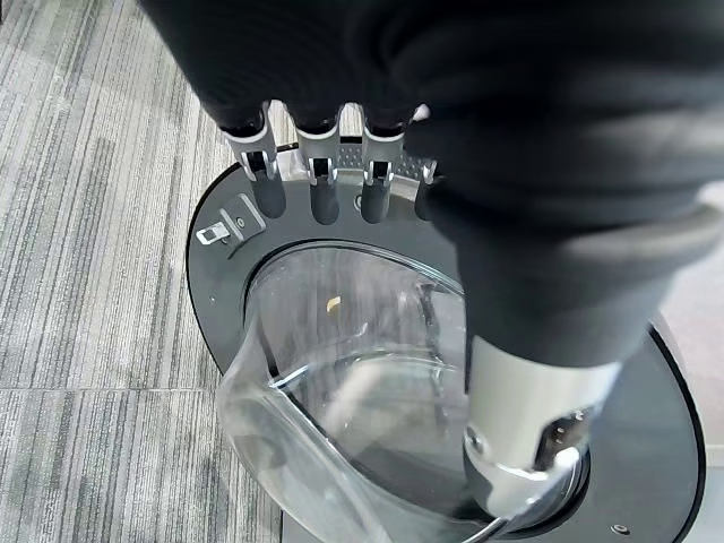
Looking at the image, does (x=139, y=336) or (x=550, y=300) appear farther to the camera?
(x=139, y=336)

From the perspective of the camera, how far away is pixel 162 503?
534mm

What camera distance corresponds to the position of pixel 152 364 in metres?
0.568

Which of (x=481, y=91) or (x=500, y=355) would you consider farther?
(x=500, y=355)

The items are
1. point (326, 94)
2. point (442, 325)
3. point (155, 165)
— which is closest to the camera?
point (326, 94)

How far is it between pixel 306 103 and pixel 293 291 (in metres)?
0.172

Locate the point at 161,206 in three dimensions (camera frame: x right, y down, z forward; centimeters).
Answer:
(-37.6, -15.8, 64.3)

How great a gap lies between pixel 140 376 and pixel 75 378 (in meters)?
0.081

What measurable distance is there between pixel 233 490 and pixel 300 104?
691mm

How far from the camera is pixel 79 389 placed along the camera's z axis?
497 millimetres

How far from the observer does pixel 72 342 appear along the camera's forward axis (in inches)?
19.86

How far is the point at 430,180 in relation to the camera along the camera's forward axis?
5.12 inches

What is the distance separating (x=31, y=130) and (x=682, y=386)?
808 mm

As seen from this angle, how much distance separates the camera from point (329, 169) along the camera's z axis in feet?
0.489

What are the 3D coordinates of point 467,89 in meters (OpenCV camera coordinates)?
(0.014, -0.029, 0.051)

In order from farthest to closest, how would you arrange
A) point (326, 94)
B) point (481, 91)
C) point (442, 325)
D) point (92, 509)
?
point (92, 509) > point (442, 325) > point (326, 94) > point (481, 91)

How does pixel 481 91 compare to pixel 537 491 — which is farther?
pixel 537 491

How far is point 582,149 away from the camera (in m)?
0.046

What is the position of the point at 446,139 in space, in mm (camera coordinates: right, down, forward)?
(13, -26, 59)

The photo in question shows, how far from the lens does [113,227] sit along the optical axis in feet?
1.902

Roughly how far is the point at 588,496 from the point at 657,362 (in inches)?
4.39

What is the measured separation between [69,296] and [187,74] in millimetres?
594

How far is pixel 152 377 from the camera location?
1.850 ft
